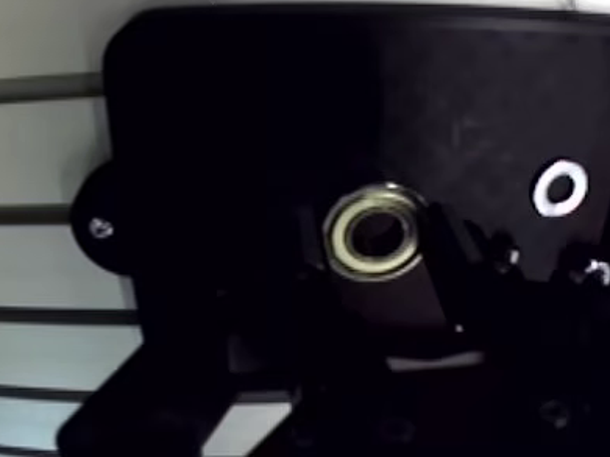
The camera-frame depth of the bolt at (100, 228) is 20.7 centimetres.
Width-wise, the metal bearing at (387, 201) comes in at 2.8 centimetres.
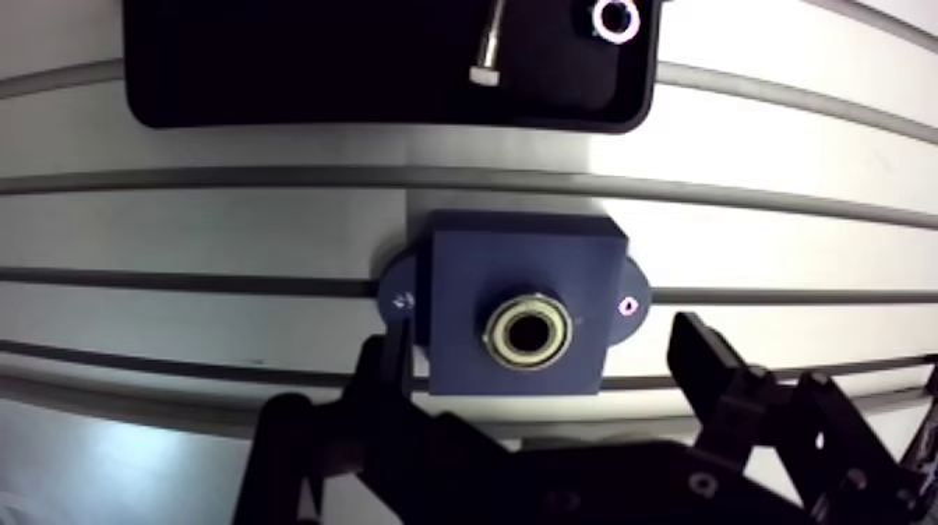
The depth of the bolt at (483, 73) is 17.2 centimetres.
